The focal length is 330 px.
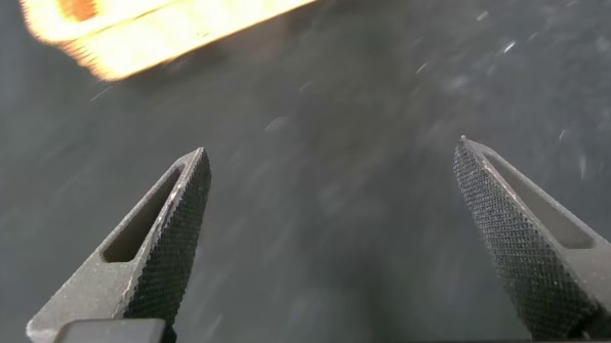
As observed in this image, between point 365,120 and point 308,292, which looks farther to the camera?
point 365,120

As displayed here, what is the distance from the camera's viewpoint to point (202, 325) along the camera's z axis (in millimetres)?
264

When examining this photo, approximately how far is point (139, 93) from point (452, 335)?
336 millimetres

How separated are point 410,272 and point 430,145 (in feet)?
0.340

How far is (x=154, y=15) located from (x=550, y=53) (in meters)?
0.331

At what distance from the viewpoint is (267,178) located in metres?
0.282

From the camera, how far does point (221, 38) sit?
31.3 centimetres

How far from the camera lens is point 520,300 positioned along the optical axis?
3.38 inches

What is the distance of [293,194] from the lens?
10.92 inches

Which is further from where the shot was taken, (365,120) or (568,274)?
(365,120)

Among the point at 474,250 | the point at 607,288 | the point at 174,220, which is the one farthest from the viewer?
the point at 474,250

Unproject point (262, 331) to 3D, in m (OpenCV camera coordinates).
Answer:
(-0.033, 0.125, 0.259)

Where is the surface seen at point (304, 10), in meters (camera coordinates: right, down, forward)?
(0.000, -0.152, 0.310)

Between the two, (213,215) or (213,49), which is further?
(213,49)

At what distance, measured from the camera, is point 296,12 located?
310mm

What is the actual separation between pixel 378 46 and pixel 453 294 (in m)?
0.216

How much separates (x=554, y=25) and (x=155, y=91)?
0.362m

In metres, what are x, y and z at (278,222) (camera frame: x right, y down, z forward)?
(-0.022, 0.042, 0.274)

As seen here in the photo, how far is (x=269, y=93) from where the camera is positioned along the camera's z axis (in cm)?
29.7

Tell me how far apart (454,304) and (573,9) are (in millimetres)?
273

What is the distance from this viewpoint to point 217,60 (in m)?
0.309

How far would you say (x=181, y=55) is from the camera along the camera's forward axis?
31.4cm

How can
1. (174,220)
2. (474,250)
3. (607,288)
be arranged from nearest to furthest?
(607,288), (174,220), (474,250)
